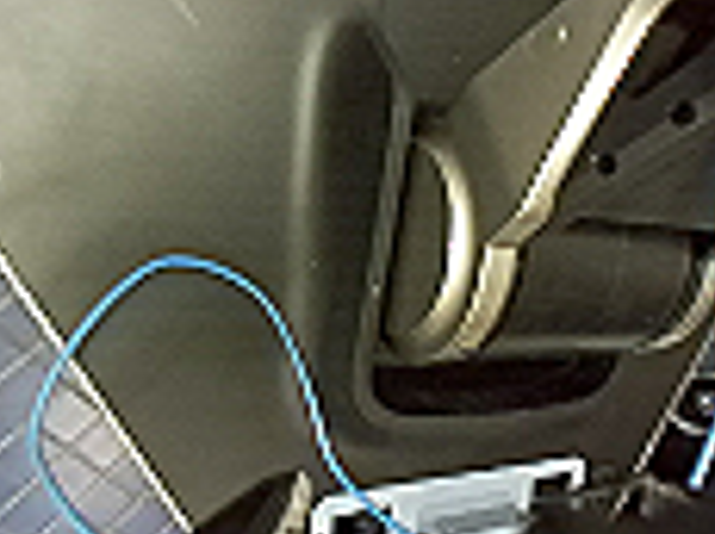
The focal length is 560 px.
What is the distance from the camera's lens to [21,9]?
0.241 m

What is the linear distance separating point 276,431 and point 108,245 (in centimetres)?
13.6

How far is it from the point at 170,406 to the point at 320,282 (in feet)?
0.331

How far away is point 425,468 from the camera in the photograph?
0.365 meters

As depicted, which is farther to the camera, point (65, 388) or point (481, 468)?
point (65, 388)

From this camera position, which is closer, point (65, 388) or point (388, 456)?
point (388, 456)

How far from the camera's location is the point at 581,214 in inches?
9.24

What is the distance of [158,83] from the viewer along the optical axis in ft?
0.874

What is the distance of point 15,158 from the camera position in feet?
0.803

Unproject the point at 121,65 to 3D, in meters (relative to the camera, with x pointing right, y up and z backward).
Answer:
(-0.108, 0.093, -0.259)

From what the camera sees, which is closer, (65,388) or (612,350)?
(612,350)

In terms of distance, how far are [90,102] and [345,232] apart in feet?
0.437

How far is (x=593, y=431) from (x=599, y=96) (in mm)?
310

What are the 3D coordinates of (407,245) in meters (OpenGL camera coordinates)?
(0.025, 0.011, -0.281)

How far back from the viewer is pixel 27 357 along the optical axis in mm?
567

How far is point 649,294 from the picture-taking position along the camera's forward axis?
0.288 metres

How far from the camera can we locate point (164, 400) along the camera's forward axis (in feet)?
0.936
